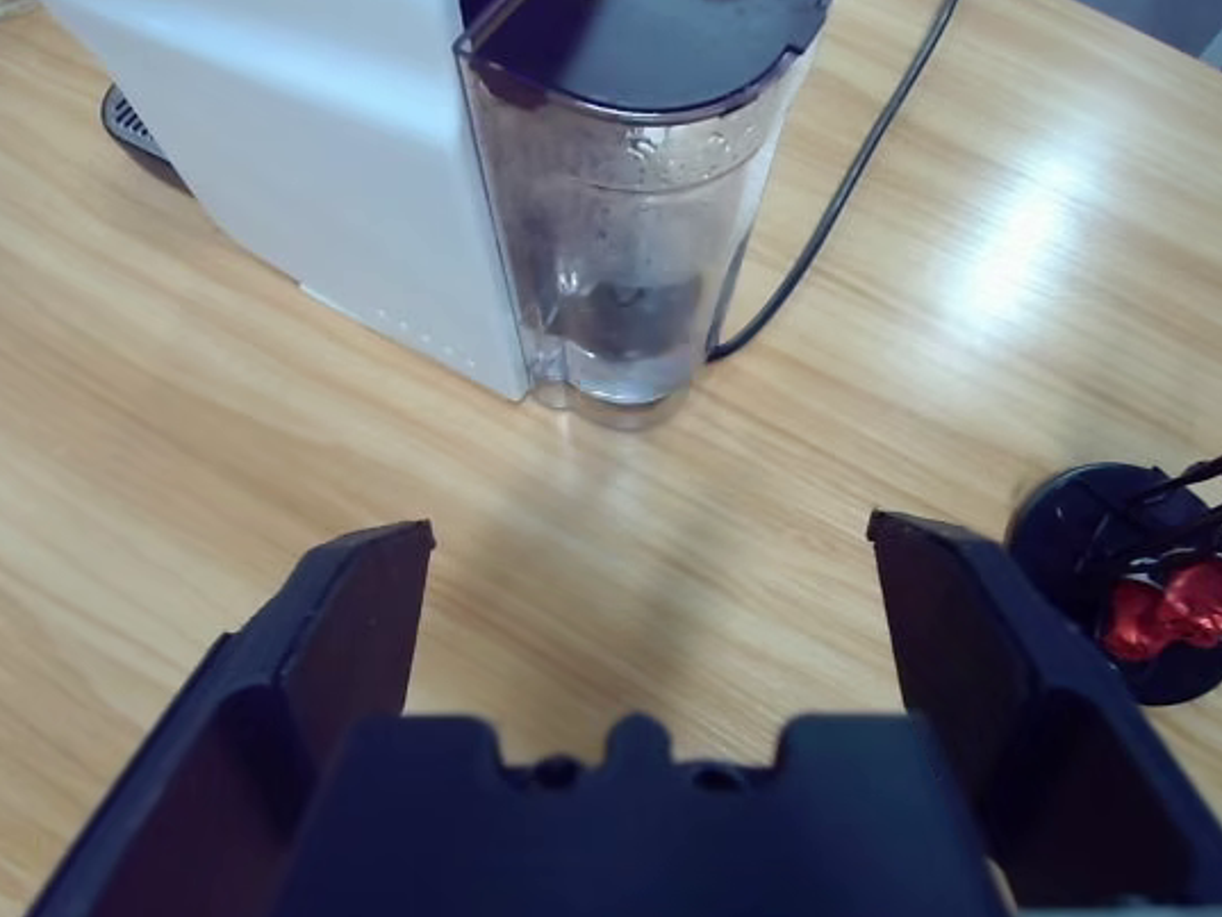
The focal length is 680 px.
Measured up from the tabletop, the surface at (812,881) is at 0.24 metres.
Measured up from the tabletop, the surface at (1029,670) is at 0.21 metres.
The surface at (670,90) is 0.17 metres above the tabletop.
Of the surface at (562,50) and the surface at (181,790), the surface at (181,790) is higher.
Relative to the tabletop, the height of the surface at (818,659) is 0.00 metres.
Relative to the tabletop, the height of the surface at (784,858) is 0.23 metres.
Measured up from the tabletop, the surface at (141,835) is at 0.22 metres.
